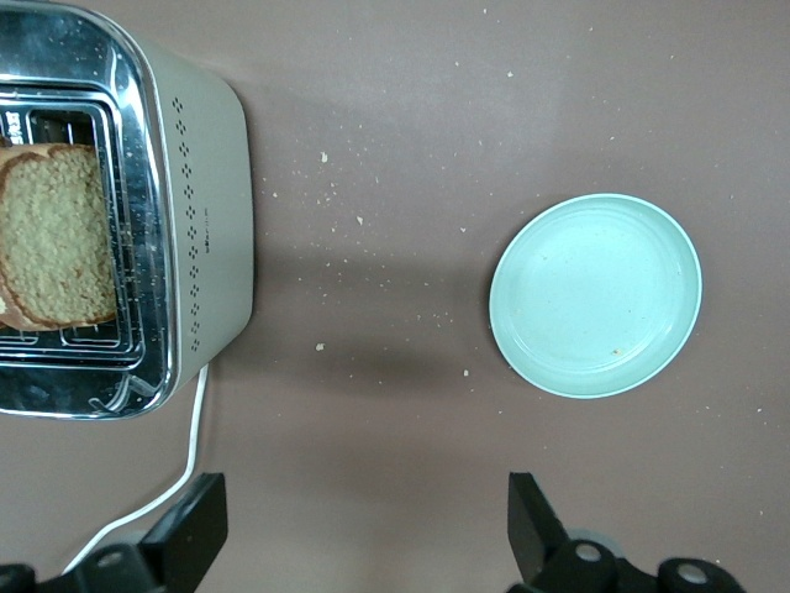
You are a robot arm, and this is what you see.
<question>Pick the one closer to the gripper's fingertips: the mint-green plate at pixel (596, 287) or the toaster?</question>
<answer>toaster</answer>
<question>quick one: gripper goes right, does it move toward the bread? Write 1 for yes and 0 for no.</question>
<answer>0</answer>
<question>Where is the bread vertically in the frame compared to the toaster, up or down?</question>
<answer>down</answer>
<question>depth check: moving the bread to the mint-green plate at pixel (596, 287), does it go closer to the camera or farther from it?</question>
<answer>farther</answer>
